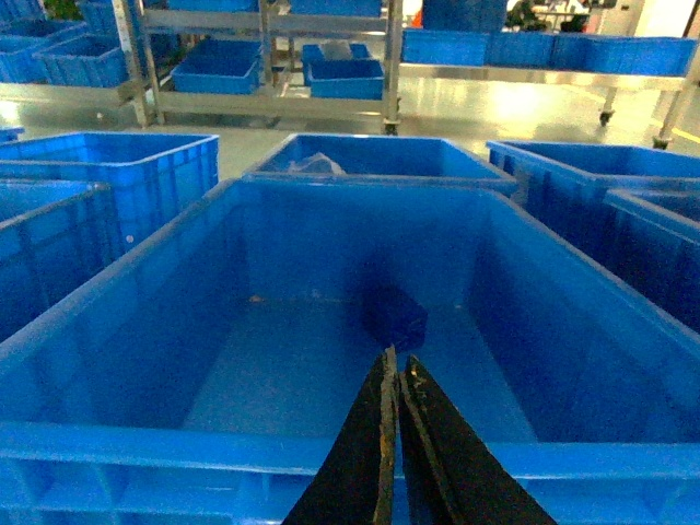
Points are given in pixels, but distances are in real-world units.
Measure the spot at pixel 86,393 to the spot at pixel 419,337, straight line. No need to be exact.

33 centimetres

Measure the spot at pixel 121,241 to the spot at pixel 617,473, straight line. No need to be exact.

66 centimetres

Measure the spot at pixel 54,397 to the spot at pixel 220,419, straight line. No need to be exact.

20 centimetres

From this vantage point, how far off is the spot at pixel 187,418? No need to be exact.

38 centimetres

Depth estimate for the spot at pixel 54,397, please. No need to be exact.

20 centimetres

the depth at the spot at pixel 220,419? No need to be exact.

39 centimetres

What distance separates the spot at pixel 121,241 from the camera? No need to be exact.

63 centimetres

